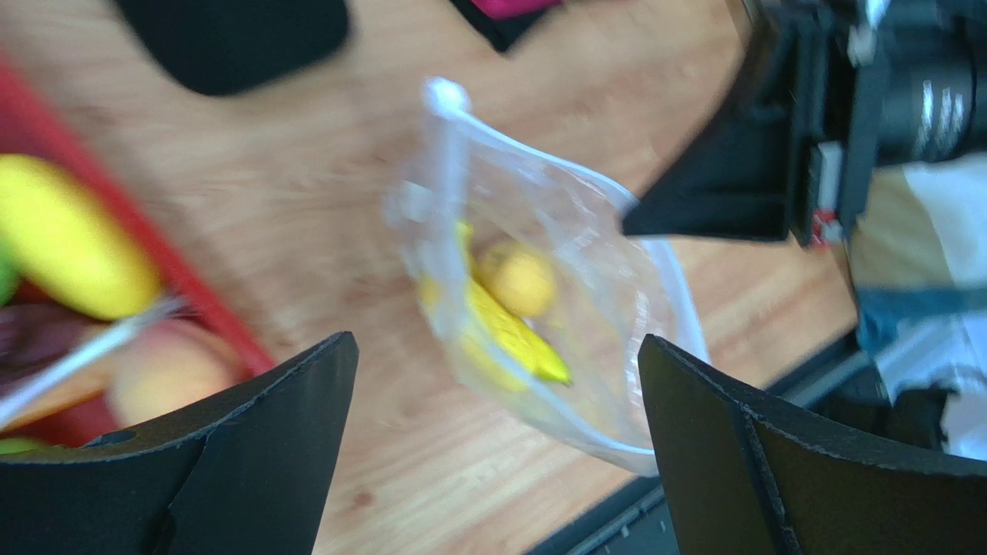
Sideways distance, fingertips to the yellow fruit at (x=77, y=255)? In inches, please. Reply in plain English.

In the left-right direction, the yellow fruit at (x=77, y=255) is displaced from the claw by 10.0in to the left.

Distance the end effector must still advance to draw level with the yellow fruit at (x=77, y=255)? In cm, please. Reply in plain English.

Depth-wise, along the approach, the yellow fruit at (x=77, y=255) lies in front of the fingers by 11.9cm.

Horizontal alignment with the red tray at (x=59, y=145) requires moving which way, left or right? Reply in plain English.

For alignment with the red tray at (x=59, y=145), the direction of travel is left.

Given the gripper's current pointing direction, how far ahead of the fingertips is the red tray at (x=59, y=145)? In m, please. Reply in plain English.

Projected onto the approach axis, the distance from the fingertips to the red tray at (x=59, y=145) comes to 0.162m.

